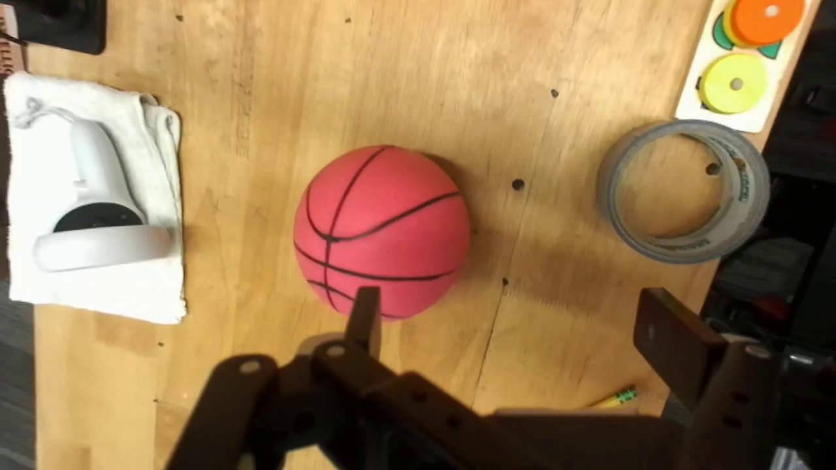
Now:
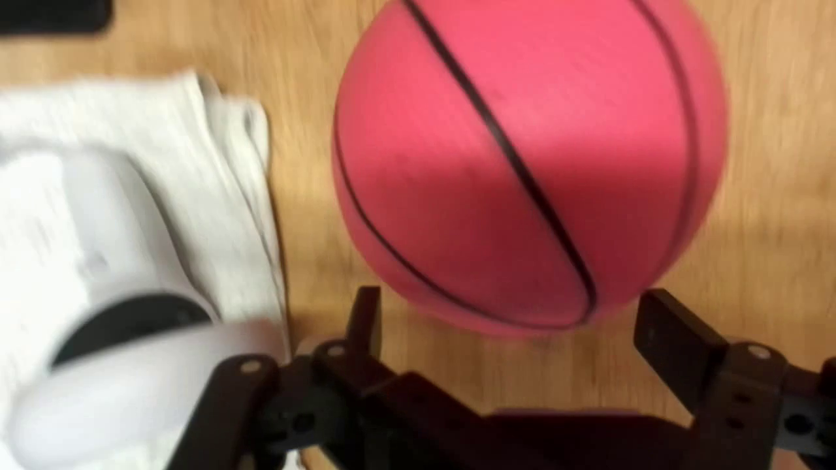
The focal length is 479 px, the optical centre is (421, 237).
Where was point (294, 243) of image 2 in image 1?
[188, 188]
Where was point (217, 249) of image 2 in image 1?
[147, 185]
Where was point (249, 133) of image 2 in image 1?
[169, 128]
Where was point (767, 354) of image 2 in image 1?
on the gripper
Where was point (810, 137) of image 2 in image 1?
hidden
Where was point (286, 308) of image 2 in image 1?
[181, 221]
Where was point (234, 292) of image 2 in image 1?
[154, 208]
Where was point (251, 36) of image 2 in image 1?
[176, 72]
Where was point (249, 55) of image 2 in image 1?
[174, 83]
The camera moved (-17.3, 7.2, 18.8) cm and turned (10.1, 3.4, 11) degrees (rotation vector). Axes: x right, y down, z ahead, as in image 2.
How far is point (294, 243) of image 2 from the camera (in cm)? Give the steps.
Match in image 1: (188, 188)
Lens distortion: small
Without the rotation = (188, 188) rotated by (-10.1, -3.4, -11) degrees = (153, 322)
Parallax in x = 153 - 294 = -141 px
Pixels from centre = 153 - 421 = -268 px
Depth = (focal length · move right - pixels from centre · move ahead) / parallax = (479 · (-17.3) - (-268) · 18.8) / (-141) = (-8286.7 - (-5038.4)) / (-141) = -3248.3 / (-141) = 23.0 cm
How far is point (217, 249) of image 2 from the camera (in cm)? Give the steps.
Match in image 1: (147, 185)
Lens distortion: small
Without the rotation = (147, 185) rotated by (-10.1, -3.4, -11) degrees = (109, 327)
Parallax in x = 109 - 217 = -108 px
Pixels from centre = 109 - 421 = -312 px
Depth = (focal length · move right - pixels from centre · move ahead) / parallax = (479 · (-17.3) - (-312) · 18.8) / (-108) = (-8286.7 - (-5865.6)) / (-108) = -2421.1 / (-108) = 22.4 cm
